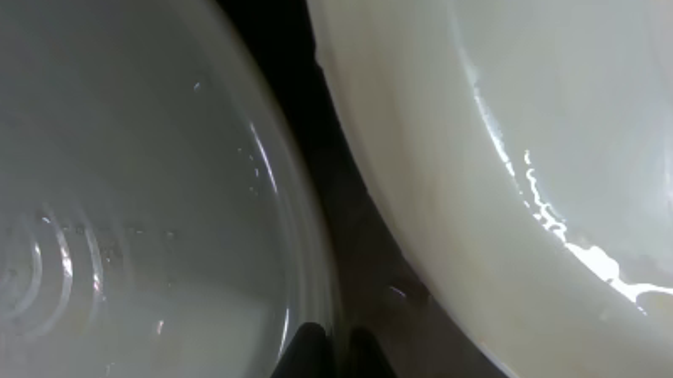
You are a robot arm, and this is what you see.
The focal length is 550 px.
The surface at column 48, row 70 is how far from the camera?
Approximately 0.097 m.

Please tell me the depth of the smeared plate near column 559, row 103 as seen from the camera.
Around 0.075 m.

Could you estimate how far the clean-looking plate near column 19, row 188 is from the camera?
About 0.110 m.

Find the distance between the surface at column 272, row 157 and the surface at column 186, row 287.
About 0.036 m apart.

